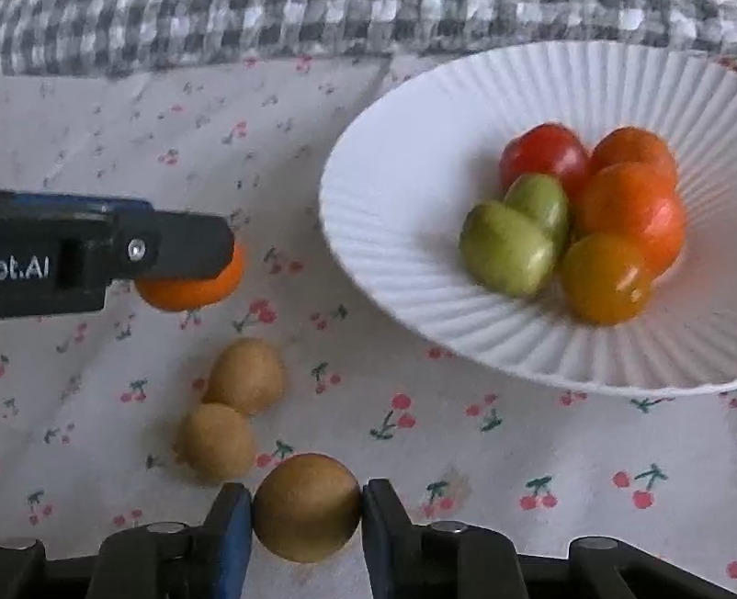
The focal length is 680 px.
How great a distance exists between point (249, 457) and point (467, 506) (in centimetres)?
6.9

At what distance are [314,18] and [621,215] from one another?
0.274 meters

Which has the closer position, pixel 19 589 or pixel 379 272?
pixel 19 589

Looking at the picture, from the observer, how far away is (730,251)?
0.233 metres

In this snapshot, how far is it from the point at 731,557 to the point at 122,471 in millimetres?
195

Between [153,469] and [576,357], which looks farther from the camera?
[153,469]

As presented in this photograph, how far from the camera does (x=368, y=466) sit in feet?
0.687

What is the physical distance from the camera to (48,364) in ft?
0.885

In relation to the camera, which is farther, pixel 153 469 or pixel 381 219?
pixel 381 219

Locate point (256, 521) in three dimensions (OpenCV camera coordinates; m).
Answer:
(-0.022, 0.044, 0.131)

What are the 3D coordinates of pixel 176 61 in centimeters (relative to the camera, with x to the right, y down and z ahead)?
(-13.3, -17.1, 45.3)

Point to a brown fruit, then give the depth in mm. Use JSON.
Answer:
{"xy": [306, 507], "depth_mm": 128}

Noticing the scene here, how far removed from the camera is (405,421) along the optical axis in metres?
0.220

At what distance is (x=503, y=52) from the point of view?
309 millimetres

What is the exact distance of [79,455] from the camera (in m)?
0.226

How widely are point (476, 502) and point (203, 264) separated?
0.338 ft

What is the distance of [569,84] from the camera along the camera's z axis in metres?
0.300

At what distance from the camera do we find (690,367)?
17.5cm
